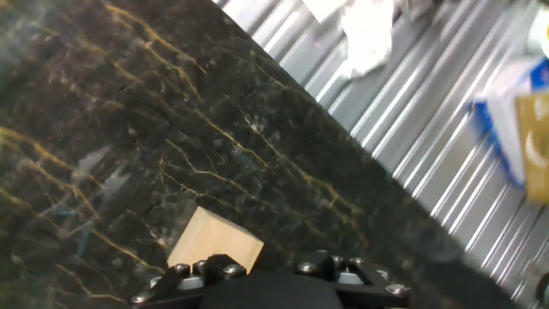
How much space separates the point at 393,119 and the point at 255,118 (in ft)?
0.579

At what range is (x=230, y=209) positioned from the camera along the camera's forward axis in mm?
400

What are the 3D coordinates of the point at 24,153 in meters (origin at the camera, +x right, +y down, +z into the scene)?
(-0.216, 0.002, 0.333)

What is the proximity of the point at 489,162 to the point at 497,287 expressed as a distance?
176 millimetres

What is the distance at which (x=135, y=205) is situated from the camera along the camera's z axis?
1.203 ft

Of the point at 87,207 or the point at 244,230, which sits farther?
the point at 244,230

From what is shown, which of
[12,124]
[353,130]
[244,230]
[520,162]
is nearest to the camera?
[12,124]

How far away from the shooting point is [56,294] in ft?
1.133

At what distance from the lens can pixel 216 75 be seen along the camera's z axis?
391 millimetres

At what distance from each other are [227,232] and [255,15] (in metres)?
0.223

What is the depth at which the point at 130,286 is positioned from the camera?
0.367m

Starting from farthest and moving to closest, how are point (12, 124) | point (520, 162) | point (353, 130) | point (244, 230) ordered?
point (520, 162) → point (353, 130) → point (244, 230) → point (12, 124)

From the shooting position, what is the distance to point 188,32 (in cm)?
38.0

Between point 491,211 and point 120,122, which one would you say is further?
point 491,211

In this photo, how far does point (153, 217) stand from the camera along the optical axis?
37.3 centimetres

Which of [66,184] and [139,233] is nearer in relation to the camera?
[66,184]

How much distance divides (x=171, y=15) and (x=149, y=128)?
110mm

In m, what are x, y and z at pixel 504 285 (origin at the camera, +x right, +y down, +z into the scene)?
(0.320, 0.189, 0.546)

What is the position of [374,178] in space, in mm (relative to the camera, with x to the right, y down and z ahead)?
(116, 33, 461)

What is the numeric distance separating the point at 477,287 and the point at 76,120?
1.728 feet

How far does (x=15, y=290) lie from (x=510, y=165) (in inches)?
22.89

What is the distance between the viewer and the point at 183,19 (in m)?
0.378

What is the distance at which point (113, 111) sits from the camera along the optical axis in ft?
1.174
